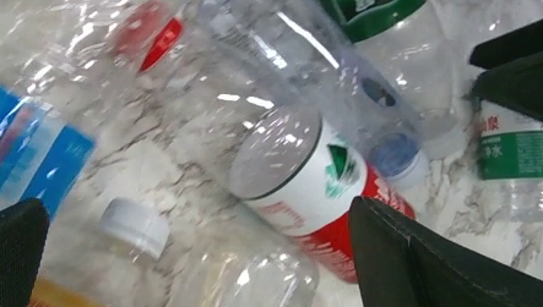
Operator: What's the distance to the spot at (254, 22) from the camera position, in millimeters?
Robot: 305
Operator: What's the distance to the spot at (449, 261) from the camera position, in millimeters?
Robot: 100
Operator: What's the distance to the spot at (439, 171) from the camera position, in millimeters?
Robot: 446
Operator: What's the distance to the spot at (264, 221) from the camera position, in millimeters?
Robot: 322
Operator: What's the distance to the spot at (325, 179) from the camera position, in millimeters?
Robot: 269
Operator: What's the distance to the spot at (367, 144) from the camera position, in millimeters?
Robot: 322
